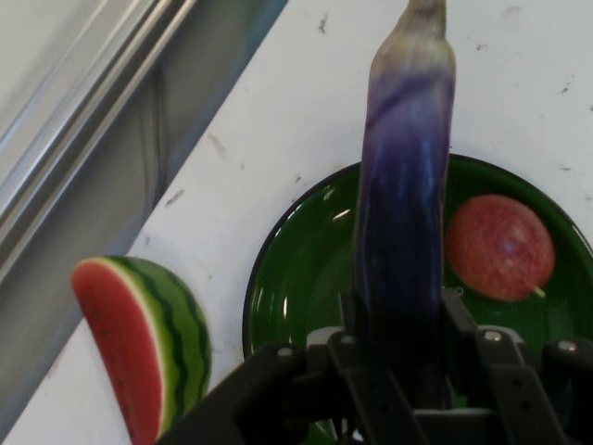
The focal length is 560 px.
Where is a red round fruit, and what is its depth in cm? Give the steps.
Location: (500, 246)
Opposite edges: (478, 292), (522, 203)
Size in pixels = sqrt((522 - 478)**2 + (292 - 203)**2) = 99 px
Real size ~ 6.2 cm
Depth = focal length * real size / size in pixels = 560 * 6.2 / 99 = 35.1 cm
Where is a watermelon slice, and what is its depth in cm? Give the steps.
Location: (144, 337)
Opposite edges: (102, 358), (204, 318)
Size in pixels = sqrt((204 - 102)**2 + (358 - 318)**2) = 110 px
Real size ~ 7.3 cm
Depth = focal length * real size / size in pixels = 560 * 7.3 / 110 = 37.2 cm
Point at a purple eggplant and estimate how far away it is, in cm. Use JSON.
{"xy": [403, 195], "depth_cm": 15.5}
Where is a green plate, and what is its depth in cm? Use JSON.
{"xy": [296, 279], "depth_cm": 39.9}
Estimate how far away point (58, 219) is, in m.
0.556
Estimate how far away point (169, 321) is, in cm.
36.8
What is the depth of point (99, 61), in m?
0.502
